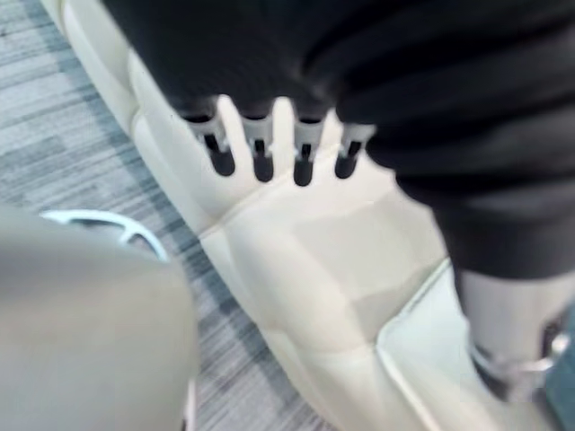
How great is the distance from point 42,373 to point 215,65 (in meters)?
0.155

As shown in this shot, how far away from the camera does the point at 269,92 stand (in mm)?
82

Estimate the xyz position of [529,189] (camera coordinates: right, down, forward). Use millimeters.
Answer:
(53, -8, 62)

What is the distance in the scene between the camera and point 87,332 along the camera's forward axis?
14.5 cm

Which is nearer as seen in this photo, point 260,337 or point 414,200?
point 414,200

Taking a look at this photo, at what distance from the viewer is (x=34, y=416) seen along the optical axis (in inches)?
4.68

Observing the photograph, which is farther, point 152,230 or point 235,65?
point 152,230

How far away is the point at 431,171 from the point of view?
0.068 meters

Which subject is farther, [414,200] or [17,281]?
[17,281]

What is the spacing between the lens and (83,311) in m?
0.146

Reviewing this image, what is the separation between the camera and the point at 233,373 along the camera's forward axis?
585 millimetres

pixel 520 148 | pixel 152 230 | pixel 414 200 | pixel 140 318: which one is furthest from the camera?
pixel 152 230

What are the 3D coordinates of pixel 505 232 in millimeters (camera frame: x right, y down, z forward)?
(50, 2, 65)

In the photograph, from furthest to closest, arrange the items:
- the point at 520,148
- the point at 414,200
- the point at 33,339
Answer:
the point at 33,339 > the point at 414,200 > the point at 520,148

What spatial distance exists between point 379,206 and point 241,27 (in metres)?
0.252

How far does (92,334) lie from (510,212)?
7.43 inches

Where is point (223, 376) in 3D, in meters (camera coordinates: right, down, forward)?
(-0.150, 0.322, 0.577)

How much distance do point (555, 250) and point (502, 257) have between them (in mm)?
13

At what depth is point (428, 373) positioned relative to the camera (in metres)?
0.223

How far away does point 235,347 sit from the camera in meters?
0.598

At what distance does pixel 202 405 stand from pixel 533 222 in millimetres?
653

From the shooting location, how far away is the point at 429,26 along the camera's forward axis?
0.154 ft
